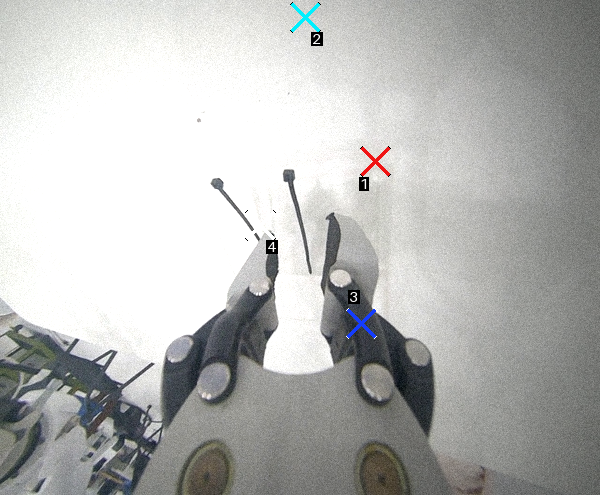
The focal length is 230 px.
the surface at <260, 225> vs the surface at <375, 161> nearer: surface at <375, 161>
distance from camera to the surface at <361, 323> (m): 0.070
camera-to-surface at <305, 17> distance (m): 0.092
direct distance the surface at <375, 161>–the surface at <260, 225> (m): 0.088
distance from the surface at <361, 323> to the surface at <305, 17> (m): 0.128
